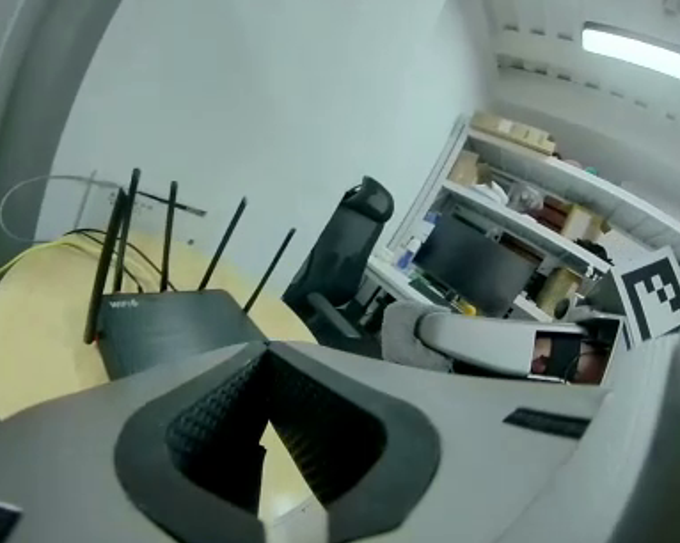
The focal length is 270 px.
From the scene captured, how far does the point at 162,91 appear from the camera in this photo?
0.397 metres

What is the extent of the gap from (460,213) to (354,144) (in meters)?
1.928

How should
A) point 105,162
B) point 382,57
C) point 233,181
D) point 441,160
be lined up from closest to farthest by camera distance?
point 105,162
point 233,181
point 382,57
point 441,160

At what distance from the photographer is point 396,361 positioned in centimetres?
19.4

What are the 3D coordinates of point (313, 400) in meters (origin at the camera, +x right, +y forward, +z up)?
(-0.007, 0.086, -0.041)

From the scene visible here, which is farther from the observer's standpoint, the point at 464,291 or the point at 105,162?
the point at 464,291

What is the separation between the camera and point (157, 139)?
0.454 meters

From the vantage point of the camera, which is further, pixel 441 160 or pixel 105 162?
pixel 441 160

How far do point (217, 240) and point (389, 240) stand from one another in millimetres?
1537

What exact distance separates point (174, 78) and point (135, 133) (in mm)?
154

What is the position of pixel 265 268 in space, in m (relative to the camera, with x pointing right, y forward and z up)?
(-0.276, 0.986, 0.004)

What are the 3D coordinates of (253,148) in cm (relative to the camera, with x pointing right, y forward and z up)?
(-22.9, 64.7, 33.4)

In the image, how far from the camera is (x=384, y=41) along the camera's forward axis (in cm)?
72.6

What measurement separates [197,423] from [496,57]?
122.69 inches

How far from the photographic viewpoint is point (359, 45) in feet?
2.199

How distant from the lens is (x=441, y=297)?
1.712 metres

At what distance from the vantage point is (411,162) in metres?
1.698

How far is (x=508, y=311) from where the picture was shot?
5.378 feet

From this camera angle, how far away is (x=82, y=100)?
0.959ft

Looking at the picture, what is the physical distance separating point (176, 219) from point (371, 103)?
0.780 metres

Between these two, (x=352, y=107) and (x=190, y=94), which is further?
(x=352, y=107)

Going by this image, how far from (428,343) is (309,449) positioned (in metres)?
0.119

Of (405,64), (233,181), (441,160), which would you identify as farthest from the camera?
(441,160)
